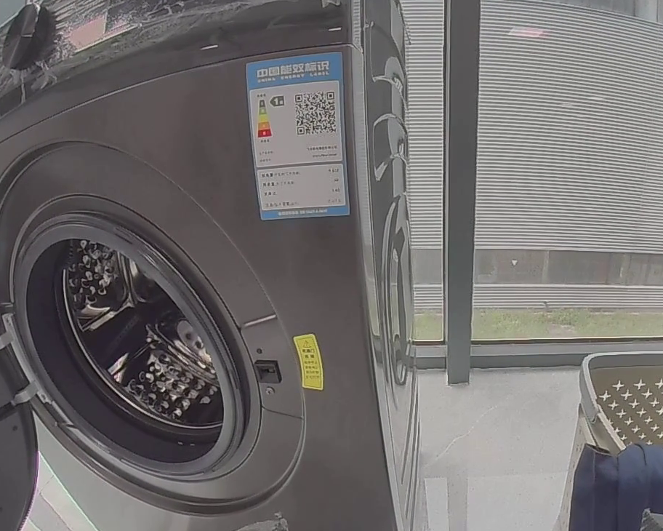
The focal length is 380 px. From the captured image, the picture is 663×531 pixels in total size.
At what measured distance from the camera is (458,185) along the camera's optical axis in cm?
85.3

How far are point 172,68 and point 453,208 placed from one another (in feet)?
2.37

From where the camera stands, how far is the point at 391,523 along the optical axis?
381mm

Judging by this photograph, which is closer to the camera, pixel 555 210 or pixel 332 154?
pixel 332 154

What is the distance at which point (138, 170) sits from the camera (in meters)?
0.32

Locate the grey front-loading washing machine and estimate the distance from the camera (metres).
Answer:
[194,141], 0.289 metres

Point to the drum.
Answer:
(129, 337)

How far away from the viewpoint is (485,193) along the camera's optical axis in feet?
3.25

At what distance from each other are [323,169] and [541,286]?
3.253ft

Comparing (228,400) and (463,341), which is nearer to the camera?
(228,400)

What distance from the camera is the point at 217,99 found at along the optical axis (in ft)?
0.90

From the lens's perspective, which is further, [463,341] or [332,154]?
[463,341]

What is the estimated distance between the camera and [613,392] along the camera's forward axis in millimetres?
462

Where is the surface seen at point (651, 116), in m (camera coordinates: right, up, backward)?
(0.844, 0.471, -0.790)

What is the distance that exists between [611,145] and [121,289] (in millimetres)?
1234

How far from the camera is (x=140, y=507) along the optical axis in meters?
0.50

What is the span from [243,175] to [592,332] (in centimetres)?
119.3

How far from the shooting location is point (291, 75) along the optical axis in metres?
0.26

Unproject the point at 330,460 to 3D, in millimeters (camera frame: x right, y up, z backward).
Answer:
(-10, -196, -360)
